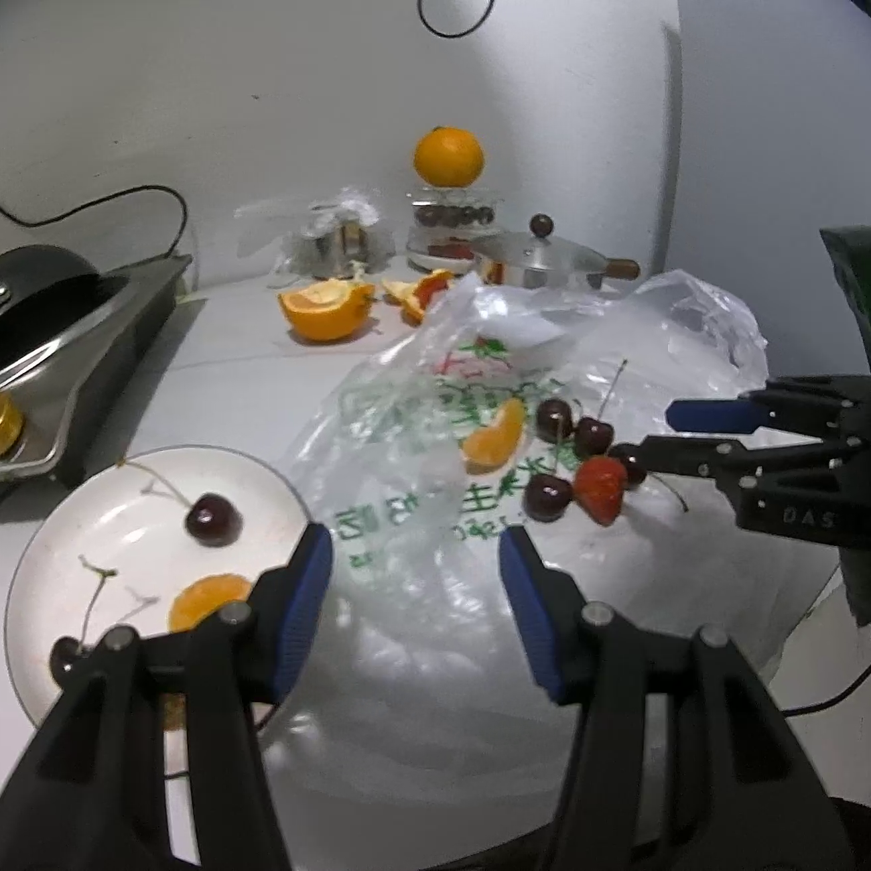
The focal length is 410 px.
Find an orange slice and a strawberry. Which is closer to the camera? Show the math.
Orange slice: at (331, 309), depth ~ 34.8 cm
Strawberry: at (602, 476), depth ~ 20.6 cm
Compare the depths: 20.6 < 34.8
Closer: strawberry
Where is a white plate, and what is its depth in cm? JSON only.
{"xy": [130, 530], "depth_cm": 19.5}
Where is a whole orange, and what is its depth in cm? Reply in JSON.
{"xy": [449, 158], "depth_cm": 43.7}
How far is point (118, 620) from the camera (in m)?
0.151
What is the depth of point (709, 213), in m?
0.438
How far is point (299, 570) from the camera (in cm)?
9.6
